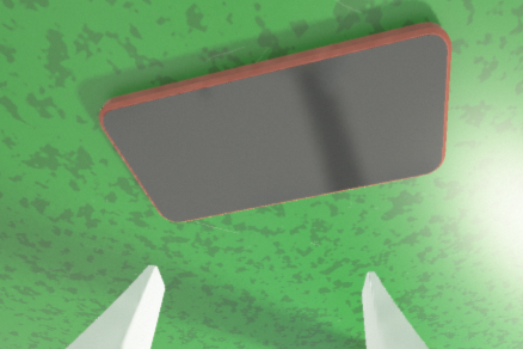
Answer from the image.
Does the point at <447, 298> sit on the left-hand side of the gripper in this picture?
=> No.
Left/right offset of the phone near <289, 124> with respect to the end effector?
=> Right by 0.7 centimeters.
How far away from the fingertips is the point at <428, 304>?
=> 19.2 centimeters.
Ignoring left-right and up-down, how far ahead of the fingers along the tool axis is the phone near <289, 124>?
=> 6.9 centimeters.
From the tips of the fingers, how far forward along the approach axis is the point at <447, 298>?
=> 8.1 centimeters.
